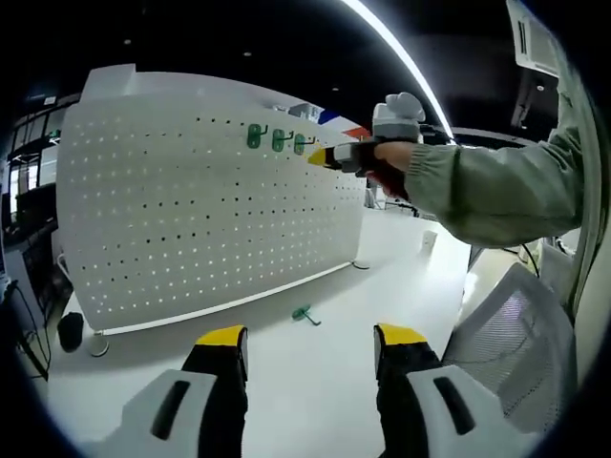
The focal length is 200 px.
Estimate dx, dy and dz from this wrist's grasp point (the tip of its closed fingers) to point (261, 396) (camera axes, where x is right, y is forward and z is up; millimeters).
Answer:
(-56, 56, -146)

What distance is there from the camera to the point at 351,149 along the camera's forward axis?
10.00 inches

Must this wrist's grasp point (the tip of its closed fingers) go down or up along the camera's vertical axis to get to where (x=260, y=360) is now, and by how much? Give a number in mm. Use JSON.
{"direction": "down", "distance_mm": 130}

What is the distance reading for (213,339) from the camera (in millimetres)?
87

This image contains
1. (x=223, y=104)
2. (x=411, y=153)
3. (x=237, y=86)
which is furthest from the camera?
(x=237, y=86)

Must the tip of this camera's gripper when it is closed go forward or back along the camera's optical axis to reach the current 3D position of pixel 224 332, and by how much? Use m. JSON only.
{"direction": "back", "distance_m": 0.029}

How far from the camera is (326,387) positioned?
0.665 feet

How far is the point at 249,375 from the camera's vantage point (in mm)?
210

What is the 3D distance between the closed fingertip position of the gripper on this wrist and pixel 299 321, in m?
0.243

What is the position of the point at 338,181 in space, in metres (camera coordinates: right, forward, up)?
(0.072, 0.487, 0.128)

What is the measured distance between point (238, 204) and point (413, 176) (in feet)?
0.881

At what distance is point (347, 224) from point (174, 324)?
48.2 cm

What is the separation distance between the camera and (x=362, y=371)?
0.230m

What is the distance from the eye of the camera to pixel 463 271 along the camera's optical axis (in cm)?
57.7

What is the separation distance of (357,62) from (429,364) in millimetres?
3287

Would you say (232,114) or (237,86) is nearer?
(232,114)

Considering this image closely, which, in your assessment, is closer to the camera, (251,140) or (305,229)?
(251,140)

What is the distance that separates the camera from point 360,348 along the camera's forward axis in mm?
276

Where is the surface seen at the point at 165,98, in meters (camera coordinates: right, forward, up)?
(-0.208, 0.186, 0.195)

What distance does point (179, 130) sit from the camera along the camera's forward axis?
221 millimetres

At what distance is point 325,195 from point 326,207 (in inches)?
1.20

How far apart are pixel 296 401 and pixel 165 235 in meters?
0.289

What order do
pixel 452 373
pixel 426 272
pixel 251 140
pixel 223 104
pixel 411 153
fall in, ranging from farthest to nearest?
pixel 426 272 > pixel 251 140 > pixel 223 104 > pixel 411 153 > pixel 452 373

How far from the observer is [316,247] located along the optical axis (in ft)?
1.607

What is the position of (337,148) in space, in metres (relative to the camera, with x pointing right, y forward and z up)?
(0.040, 0.270, 0.122)

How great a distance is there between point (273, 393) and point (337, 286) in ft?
1.042

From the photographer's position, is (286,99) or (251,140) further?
(286,99)
